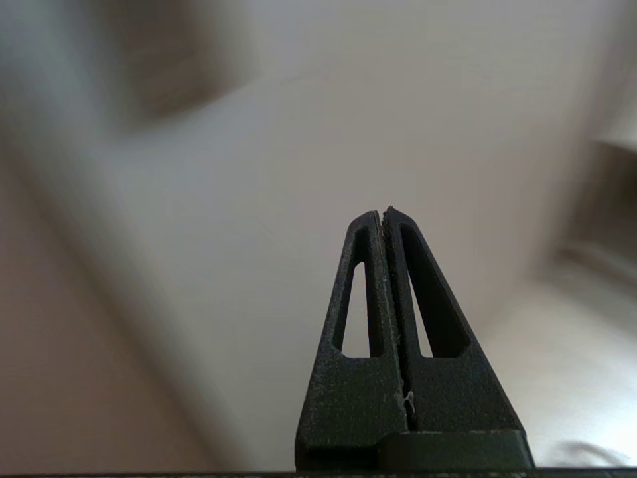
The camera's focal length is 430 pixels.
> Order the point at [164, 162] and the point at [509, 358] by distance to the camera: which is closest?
The point at [164, 162]
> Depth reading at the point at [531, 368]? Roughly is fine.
91 cm
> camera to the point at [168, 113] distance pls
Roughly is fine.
31 cm
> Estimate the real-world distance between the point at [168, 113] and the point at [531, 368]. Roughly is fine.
91 cm
